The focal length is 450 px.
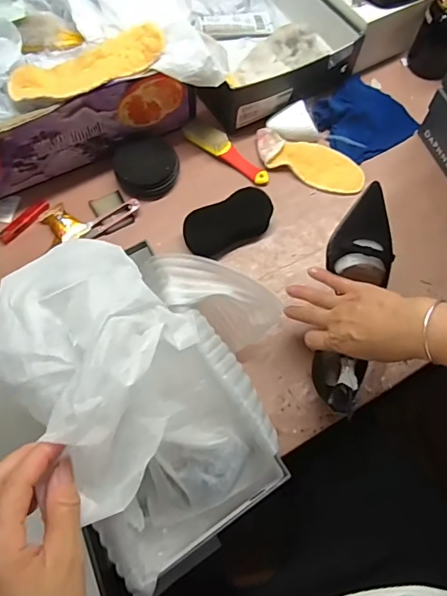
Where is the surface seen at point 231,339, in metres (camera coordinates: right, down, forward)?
(0.011, 0.048, 0.559)

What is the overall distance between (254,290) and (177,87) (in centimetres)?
33.0

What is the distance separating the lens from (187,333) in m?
0.381

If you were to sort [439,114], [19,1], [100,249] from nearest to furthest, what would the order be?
1. [100,249]
2. [19,1]
3. [439,114]

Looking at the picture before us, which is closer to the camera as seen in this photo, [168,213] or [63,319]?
[63,319]

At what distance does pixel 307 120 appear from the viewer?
686 mm

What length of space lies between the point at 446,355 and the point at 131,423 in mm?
271

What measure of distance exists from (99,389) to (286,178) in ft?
1.527

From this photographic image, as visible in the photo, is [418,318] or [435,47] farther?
[435,47]

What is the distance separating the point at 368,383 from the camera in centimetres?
57.4

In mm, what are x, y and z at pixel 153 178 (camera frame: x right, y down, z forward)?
(-100, -173, 641)

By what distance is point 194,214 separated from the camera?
2.073ft

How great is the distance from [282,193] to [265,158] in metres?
0.062

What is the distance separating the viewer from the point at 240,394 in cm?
47.3

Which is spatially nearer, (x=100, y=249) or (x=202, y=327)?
(x=100, y=249)

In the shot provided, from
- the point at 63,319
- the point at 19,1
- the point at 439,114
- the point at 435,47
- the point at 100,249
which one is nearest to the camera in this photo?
the point at 63,319

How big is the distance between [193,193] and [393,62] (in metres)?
0.470

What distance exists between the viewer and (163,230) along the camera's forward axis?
643 mm

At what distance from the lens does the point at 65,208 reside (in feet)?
2.130

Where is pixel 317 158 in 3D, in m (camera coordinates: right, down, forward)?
(0.146, -0.219, 0.681)

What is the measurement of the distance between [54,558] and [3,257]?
44.4cm

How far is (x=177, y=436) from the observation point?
0.498 metres

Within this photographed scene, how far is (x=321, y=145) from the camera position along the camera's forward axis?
0.685 m
